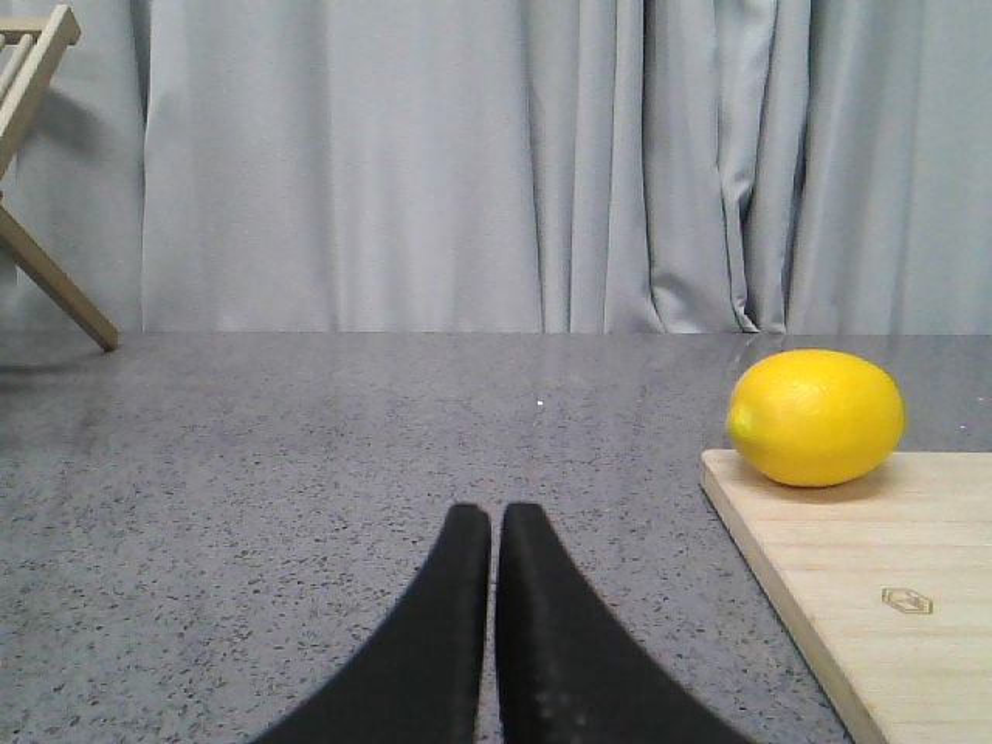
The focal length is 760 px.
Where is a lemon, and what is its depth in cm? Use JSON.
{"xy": [814, 414], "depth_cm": 34.1}
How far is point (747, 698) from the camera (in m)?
0.258
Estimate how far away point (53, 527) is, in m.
0.367
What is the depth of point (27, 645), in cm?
28.2
